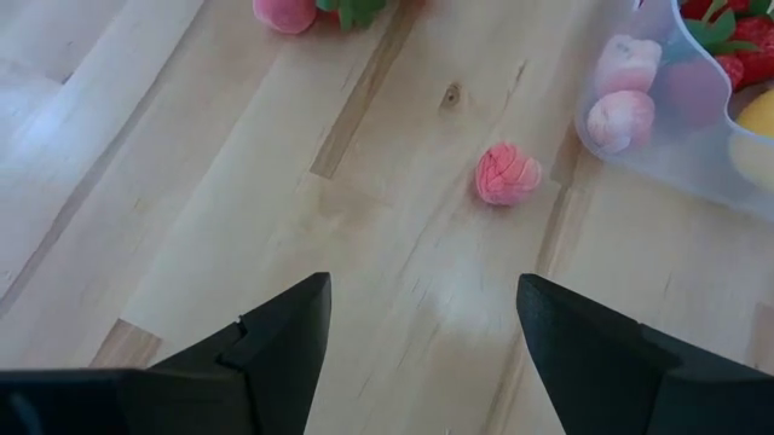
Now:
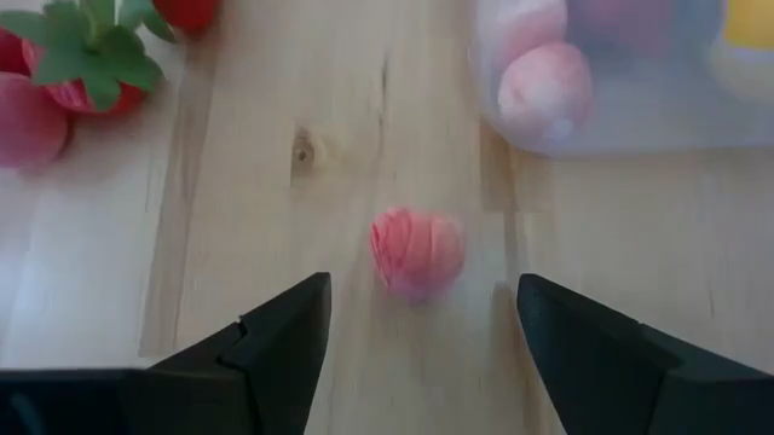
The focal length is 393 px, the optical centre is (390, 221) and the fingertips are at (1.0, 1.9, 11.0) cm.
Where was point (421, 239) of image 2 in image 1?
[517, 167]
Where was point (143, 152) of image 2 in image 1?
[352, 53]
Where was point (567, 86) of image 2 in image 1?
[637, 119]
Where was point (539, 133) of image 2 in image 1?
[606, 141]
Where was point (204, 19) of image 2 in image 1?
out of view
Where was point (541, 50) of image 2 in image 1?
[629, 92]
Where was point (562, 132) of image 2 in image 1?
[622, 145]
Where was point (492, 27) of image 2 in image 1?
[606, 67]
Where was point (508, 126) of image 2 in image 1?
[588, 130]
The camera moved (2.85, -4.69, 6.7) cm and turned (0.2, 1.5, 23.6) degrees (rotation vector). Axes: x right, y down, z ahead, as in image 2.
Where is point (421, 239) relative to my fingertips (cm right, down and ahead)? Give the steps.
Same point in image 1: (517, 167)
Lens distortion: small
With the camera's turn undone = (517, 167) rotated by (-0.2, -1.5, -23.6) degrees = (474, 125)
Parallax in y = 125 - 239 = -114 px
Pixels from centre = 125 - 221 = -96 px
Depth = (focal length * move down - pixels from centre * move ahead) / parallax = (393 * (-4.69) - (-96) * 6.7) / (-114) = (-1843.17 - (-643.2)) / (-114) = -1199.97 / (-114) = 10.5 cm
Right of the camera = (x - centre x) * depth / focal length = (421 - 390) * 10.5 / 393 = 0.8 cm
Down from the camera = (y - centre y) * depth / focal length = (239 - 221) * 10.5 / 393 = 0.5 cm
From the fingertips = (right, down, depth) - fingertips = (0.8, 0.5, 10.5) - (1.0, 1.9, 11.0) = (-0.2, -1.4, -0.5) cm
Between the fingers? maybe
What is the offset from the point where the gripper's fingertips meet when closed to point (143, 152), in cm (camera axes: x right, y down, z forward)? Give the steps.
Same point in image 1: (352, 53)
Lens distortion: small
With the camera's turn undone = (352, 53) rotated by (-0.2, -1.5, -23.6) degrees = (278, 85)
Parallax in x = 278 - 143 = 135 px
Pixels from centre = 278 - 390 = -112 px
Depth = (focal length * move right - pixels from centre * move ahead) / parallax = (393 * 2.85 - (-112) * 6.7) / 135 = (1120.05 - (-750.4)) / 135 = 1870.45 / 135 = 13.9 cm
Right of the camera = (x - centre x) * depth / focal length = (143 - 390) * 13.9 / 393 = -8.7 cm
Down from the camera = (y - centre y) * depth / focal length = (152 - 221) * 13.9 / 393 = -2.4 cm
From the fingertips = (right, down, depth) - fingertips = (-8.7, -2.4, 13.9) - (1.0, 1.9, 11.0) = (-9.7, -4.3, 2.9) cm
Between the fingers? no
